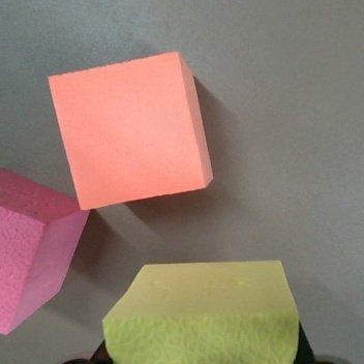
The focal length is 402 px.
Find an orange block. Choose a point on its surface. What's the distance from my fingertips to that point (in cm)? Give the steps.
Where the fingertips would meet: at (209, 347), depth ≈ 16.4 cm
Orange block: at (132, 129), depth ≈ 18.0 cm
Ahead = object depth − fingertip depth = 18.0 − 16.4 = 1.6 cm
Right of the fingertips ≈ -3.6 cm
Down from the fingertips ≈ -9.2 cm
Straight-line distance = √(ahead² + right² + down²) = √(1.6² + (-3.6)² + (-9.2)²) = 10.0 cm
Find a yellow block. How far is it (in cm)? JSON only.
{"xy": [200, 357], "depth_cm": 12.7}
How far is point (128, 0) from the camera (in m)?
0.23
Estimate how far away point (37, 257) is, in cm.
19.2
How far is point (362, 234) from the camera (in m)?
0.24
